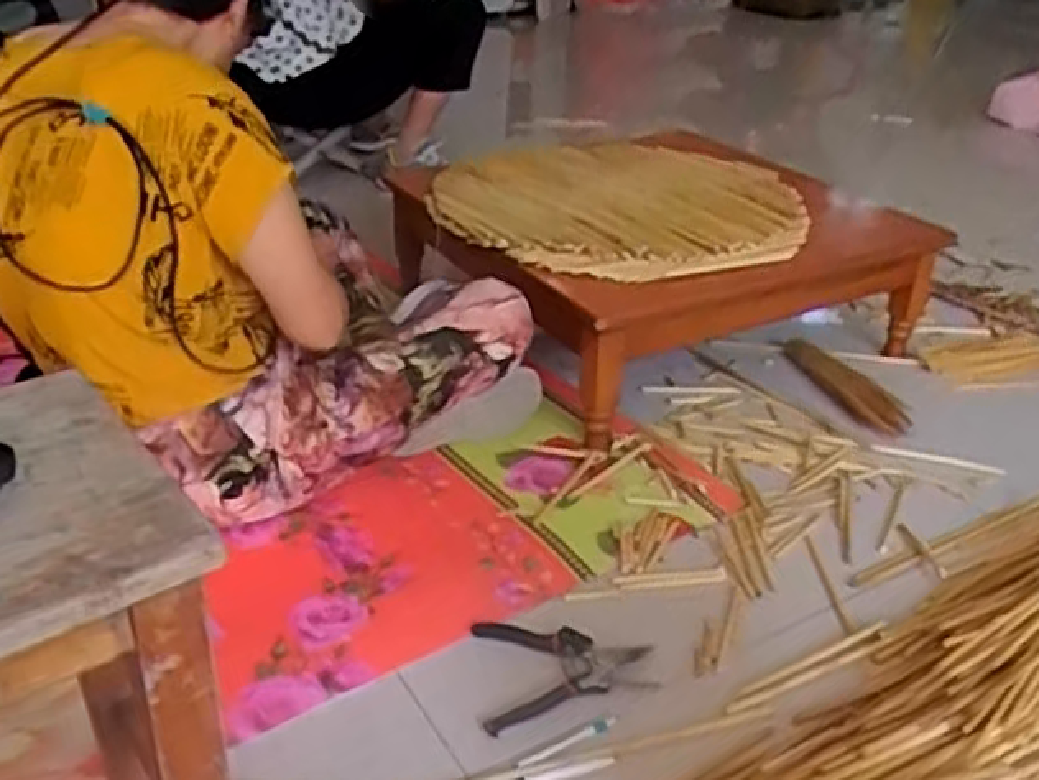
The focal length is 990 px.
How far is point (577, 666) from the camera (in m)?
1.040
